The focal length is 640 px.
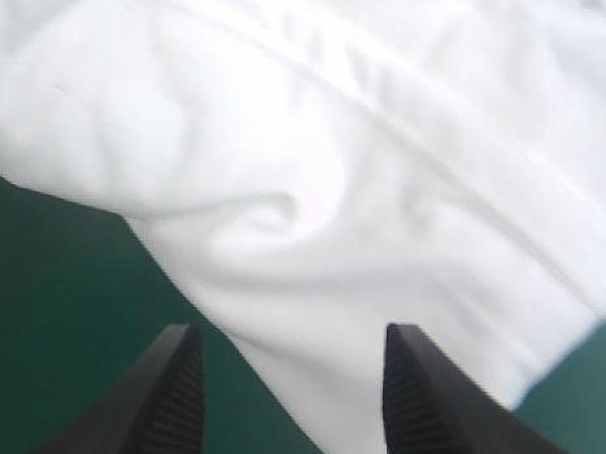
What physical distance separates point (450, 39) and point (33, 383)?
0.229m

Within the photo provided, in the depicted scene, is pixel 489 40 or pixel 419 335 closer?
pixel 419 335

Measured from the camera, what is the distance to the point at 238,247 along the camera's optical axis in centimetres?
25.4

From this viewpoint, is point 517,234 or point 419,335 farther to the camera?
point 517,234

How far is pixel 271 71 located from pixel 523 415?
0.534 ft

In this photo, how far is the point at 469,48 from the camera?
0.245 meters

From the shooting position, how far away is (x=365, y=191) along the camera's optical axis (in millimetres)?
254

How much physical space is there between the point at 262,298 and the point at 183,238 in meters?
0.040

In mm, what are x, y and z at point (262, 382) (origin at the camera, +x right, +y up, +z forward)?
(-16, -62, 260)

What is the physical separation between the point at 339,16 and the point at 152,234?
11.9 centimetres

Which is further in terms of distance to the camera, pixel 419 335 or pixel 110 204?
pixel 110 204

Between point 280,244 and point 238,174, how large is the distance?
0.107ft

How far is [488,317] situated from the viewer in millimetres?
238

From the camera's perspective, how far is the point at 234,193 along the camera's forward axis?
25.3 centimetres

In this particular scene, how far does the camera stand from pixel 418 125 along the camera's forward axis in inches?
9.83

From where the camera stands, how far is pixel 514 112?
0.792ft

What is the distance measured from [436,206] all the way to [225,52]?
0.108 meters

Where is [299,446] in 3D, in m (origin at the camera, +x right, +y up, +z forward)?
(-0.002, -0.086, 0.255)

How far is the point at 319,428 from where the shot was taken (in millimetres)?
251

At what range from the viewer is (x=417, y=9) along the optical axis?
0.252 metres

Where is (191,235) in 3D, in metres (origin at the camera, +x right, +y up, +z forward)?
(-0.045, -0.003, 0.258)
